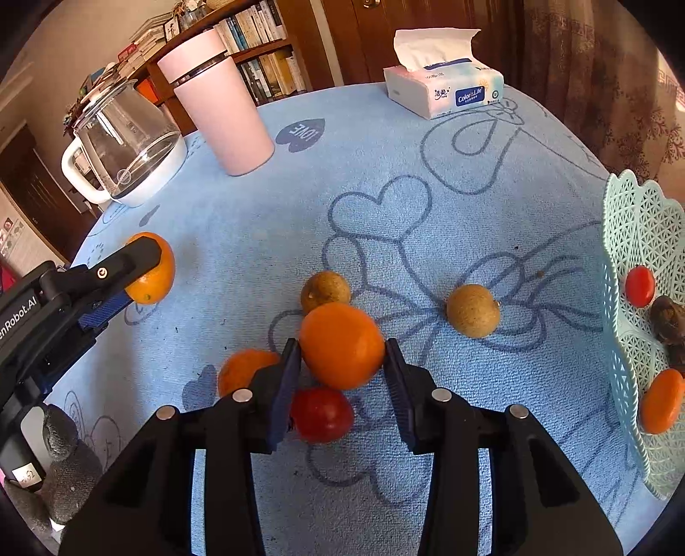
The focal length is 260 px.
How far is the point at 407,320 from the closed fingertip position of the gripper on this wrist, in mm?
39

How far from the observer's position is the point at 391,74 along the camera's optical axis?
0.781 feet

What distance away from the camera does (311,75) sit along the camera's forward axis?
80.0 cm

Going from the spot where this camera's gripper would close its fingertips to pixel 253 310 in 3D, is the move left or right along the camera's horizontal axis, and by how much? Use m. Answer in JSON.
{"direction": "left", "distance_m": 0.057}

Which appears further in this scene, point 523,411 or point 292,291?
point 292,291

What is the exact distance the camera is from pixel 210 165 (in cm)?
28.6

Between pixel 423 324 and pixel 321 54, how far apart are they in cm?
119.5

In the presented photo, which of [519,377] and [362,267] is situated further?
[362,267]

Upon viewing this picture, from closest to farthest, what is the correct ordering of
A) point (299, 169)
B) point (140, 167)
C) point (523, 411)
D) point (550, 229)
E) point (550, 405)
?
point (523, 411) < point (550, 405) < point (550, 229) < point (299, 169) < point (140, 167)

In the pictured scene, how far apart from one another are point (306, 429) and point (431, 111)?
295 millimetres

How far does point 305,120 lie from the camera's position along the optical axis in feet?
0.947

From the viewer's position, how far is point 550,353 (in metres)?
0.106

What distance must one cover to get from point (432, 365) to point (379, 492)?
71 millimetres

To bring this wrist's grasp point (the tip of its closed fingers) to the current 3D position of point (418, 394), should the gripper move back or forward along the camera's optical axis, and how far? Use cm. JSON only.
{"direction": "back", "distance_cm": 5.0}

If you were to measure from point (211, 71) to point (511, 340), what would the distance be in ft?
0.985

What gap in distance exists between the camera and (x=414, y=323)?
13.5cm

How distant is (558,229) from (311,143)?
0.799 feet

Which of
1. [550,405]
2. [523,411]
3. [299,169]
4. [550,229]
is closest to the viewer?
[523,411]

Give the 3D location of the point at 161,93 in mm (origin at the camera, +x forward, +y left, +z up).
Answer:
(895, 964, 1010)

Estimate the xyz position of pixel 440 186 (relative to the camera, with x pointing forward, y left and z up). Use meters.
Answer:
(0.179, -0.075, 0.070)

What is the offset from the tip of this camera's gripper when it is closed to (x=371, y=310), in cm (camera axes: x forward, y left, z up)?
(1.7, -1.7, 1.9)

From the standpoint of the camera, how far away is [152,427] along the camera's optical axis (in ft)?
0.183

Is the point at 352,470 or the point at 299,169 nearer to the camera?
the point at 352,470

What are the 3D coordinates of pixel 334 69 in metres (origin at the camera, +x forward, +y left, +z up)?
(0.906, 0.025, 0.954)

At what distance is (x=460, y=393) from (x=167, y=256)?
171mm

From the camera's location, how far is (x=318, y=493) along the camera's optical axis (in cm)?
10.0

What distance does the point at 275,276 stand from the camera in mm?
173
